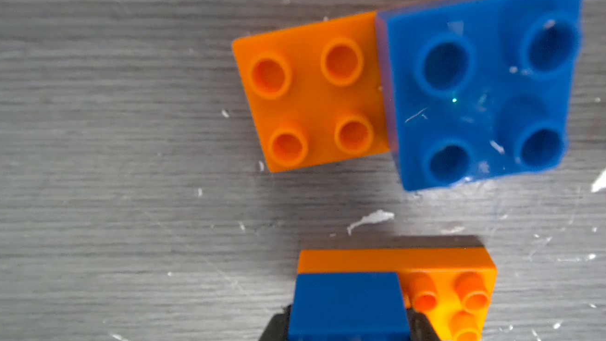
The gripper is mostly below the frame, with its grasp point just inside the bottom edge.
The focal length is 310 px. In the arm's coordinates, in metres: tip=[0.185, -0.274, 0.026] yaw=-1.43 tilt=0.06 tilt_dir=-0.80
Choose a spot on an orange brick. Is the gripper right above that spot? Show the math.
Orange brick: pixel (308, 70)
Where the gripper would land: (341, 334)
Gap right in the image ≈ -0.007 m
Gap up in the image ≈ 0.075 m
Image right, in the arm's axes = (cos(yaw), sin(yaw)) = (cos(-1.43), sin(-1.43)) = (0.140, -0.990)
Image up, in the arm's axes = (-sin(yaw), cos(yaw)) = (0.990, 0.140)
Move = gap right * image right + gap up * image up = -0.007 * (0.140, -0.990) + 0.075 * (0.990, 0.140) = (0.073, 0.017) m
Target = tip + move = (0.185, -0.274) + (0.073, 0.017) = (0.258, -0.257) m
Length of the move = sqrt(0.073^2 + 0.017^2) = 0.075 m
Lined up (within 0.02 m)? 0.075 >= 0.02, so no
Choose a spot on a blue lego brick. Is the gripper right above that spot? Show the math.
Blue lego brick: pixel (349, 322)
Where the gripper would land: (341, 334)
Gap right in the image ≈ 0.001 m
Gap up in the image ≈ 0.021 m
Image right, in the arm's axes = (cos(yaw), sin(yaw)) = (cos(-1.43), sin(-1.43)) = (0.140, -0.990)
Image up, in the arm's axes = (-sin(yaw), cos(yaw)) = (0.990, 0.140)
Move = gap right * image right + gap up * image up = 0.001 * (0.140, -0.990) + 0.021 * (0.990, 0.140) = (0.021, 0.002) m
Target = tip + move = (0.185, -0.274) + (0.021, 0.002) = (0.206, -0.272) m
Length of the move = sqrt(0.021^2 + 0.002^2) = 0.021 m
Lined up (within 0.02 m)? 0.021 >= 0.02, so no
